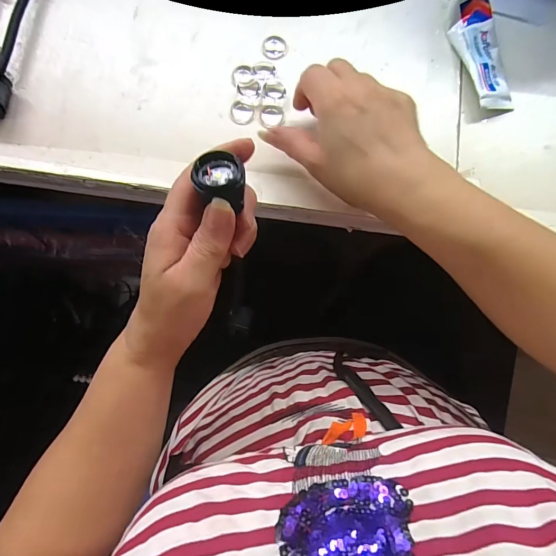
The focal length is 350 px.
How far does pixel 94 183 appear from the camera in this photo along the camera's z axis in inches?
11.72

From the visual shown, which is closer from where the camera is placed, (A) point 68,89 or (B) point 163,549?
(B) point 163,549

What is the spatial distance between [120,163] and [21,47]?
151 millimetres

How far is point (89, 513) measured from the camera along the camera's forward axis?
23.3 centimetres

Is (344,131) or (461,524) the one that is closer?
(461,524)

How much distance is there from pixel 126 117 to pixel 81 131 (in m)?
0.04

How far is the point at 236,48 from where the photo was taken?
12.58 inches

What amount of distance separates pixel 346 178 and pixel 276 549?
21.7 centimetres

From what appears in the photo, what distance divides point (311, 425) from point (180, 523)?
115 millimetres

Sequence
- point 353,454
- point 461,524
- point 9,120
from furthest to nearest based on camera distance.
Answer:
1. point 9,120
2. point 353,454
3. point 461,524

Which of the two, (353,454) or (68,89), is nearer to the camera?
(353,454)

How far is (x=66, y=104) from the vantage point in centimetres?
30.5

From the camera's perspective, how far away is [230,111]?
30.7cm

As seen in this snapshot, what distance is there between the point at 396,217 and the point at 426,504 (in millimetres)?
167

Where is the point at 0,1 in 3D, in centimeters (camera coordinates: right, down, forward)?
(-25.8, -25.7, 32.7)

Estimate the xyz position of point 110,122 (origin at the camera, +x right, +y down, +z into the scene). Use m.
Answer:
(-0.144, -0.134, 0.303)

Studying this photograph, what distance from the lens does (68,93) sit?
308 mm

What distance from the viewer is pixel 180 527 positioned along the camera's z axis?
18.5 cm

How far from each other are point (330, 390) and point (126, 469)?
164mm

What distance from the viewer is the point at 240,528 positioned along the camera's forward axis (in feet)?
0.60

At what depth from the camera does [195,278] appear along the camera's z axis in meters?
0.20

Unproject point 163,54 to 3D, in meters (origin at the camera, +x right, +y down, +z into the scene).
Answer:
(-0.103, -0.202, 0.318)

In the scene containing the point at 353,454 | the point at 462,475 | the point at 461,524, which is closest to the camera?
the point at 461,524
